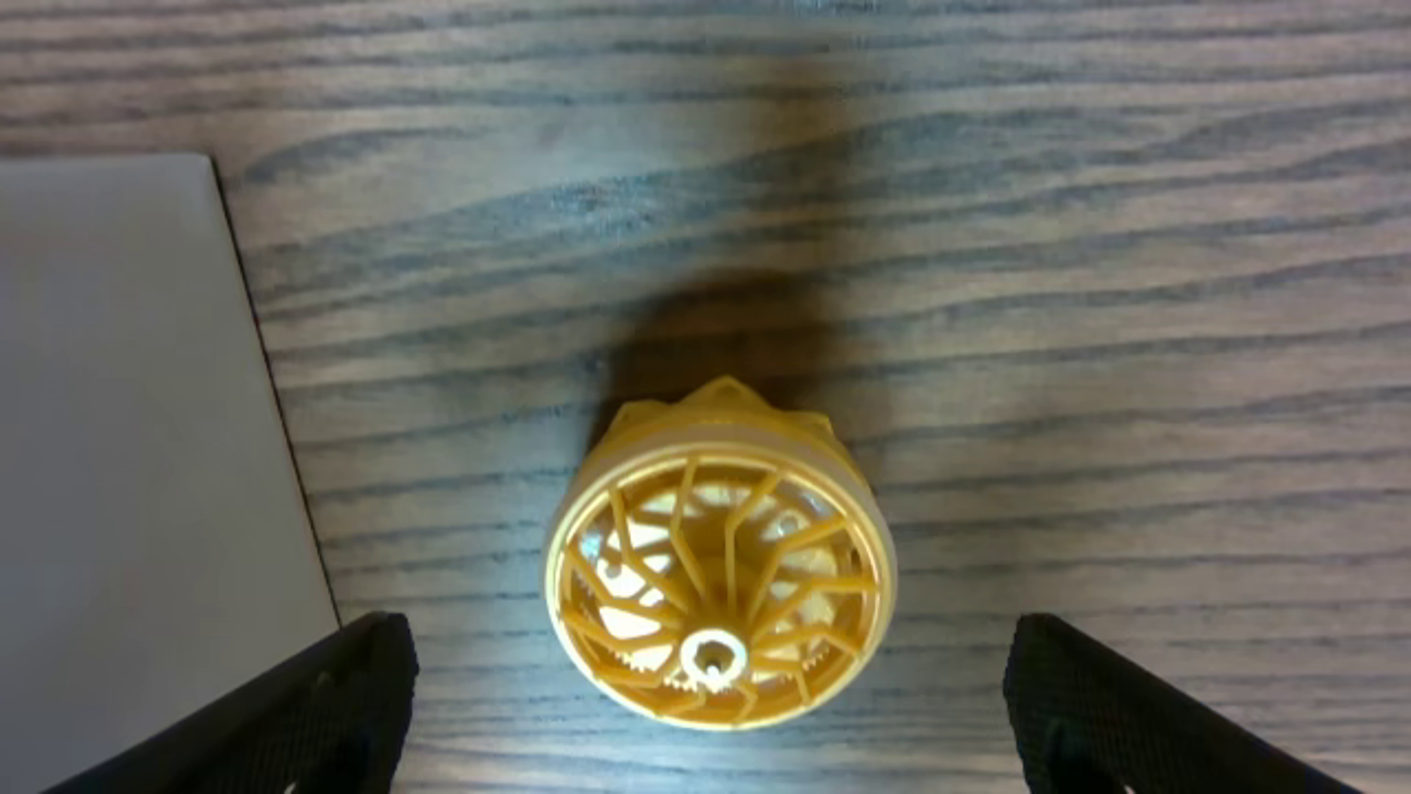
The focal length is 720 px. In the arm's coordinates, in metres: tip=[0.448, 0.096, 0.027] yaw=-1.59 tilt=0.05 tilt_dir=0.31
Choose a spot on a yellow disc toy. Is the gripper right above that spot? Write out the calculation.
Yellow disc toy: pixel (722, 559)
Where the gripper would land: (697, 656)
Offset right in the picture ~ 0.003 m
Offset up in the picture ~ 0.009 m
Picture right, in the arm's axes = (cos(yaw), sin(yaw)) = (cos(-1.59), sin(-1.59)) = (-0.019, -1.000)
Picture up, in the arm's axes = (-sin(yaw), cos(yaw)) = (1.000, -0.019)
Move = offset right * picture right + offset up * picture up = 0.003 * (-0.019, -1.000) + 0.009 * (1.000, -0.019) = (0.009, -0.003) m
Target = tip + move = (0.448, 0.096) + (0.009, -0.003) = (0.457, 0.093) m
Distance to move = sqrt(0.009**2 + (-0.003)**2) = 0.009 m
Lined up (within 0.02 m)? 0.009 < 0.02, so yes
